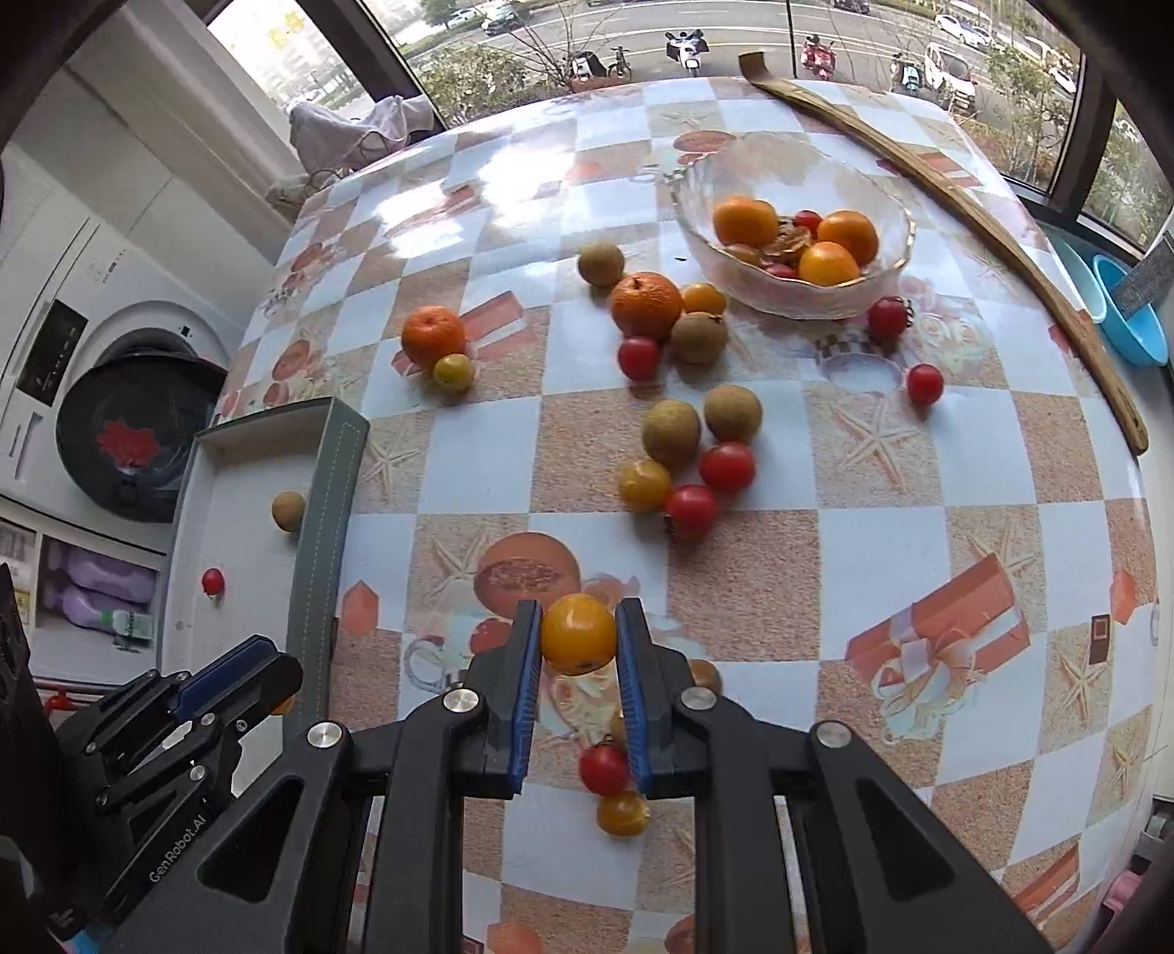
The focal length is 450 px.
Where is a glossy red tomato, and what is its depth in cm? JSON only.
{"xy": [727, 465], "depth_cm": 17.3}
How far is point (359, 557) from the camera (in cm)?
23.8
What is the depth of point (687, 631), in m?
0.18
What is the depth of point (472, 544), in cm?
21.7
